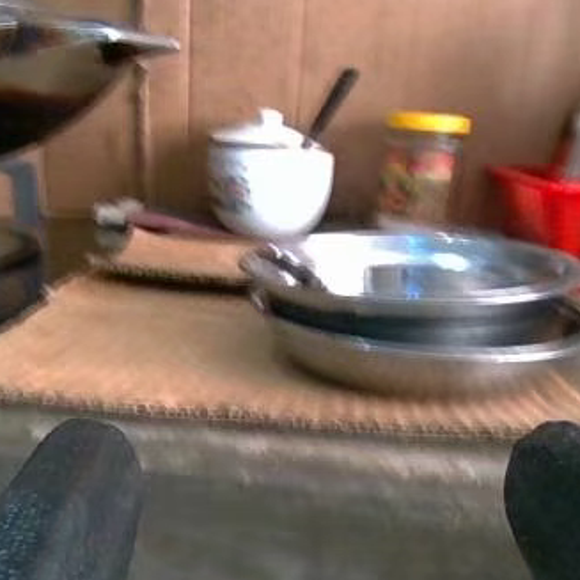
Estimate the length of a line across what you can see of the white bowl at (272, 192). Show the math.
Real size ~ 10.9 cm
Edges: (210, 190), (329, 194)
Size in pixels = sqrt((329 - 210)**2 + (194 - 190)**2) = 119 px
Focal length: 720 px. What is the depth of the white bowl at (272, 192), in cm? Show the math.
Depth = focal length * real size / size in pixels = 720 * 10.9 / 119 = 65.9 cm
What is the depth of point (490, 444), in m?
0.27
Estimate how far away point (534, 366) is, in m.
0.28
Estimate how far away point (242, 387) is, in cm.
30.2
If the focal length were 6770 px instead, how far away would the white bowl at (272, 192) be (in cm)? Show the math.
Depth = focal length * real size / size in pixels = 6770 * 10.9 / 119 = 620.1 cm
